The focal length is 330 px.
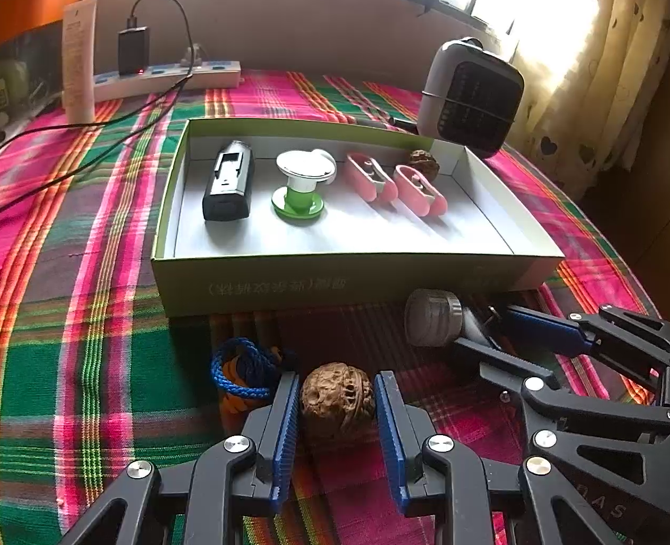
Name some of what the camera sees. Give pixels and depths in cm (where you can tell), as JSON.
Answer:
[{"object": "grey heater", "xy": [469, 96], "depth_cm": 30.0}, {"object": "power strip", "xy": [168, 78], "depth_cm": 32.5}, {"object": "tube", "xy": [79, 67]}, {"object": "ribbed silver cap", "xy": [429, 317], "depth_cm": 13.6}, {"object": "green-and-white spool", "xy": [299, 183], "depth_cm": 18.3}, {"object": "brown walnut", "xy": [337, 399], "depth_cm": 10.2}]

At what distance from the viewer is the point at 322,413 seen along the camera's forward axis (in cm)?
10.1

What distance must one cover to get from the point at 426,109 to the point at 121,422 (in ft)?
1.238

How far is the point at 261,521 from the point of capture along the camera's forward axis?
0.087m

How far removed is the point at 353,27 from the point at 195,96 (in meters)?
0.377

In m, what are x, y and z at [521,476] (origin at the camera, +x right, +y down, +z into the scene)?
(0.046, 0.049, 0.059)

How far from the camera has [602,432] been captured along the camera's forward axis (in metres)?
0.074

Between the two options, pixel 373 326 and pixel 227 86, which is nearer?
pixel 373 326

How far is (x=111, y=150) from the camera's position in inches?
8.34

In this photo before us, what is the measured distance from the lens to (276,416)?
8.9 cm

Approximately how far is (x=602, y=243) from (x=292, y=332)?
42.4cm

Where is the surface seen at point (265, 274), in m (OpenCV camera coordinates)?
(-0.027, 0.001, 0.127)

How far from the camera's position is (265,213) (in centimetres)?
19.4

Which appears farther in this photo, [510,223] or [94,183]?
[510,223]

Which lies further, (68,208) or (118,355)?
(68,208)

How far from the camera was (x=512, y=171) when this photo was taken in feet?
1.282

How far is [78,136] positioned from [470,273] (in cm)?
36.5

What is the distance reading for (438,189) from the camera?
10.64 inches
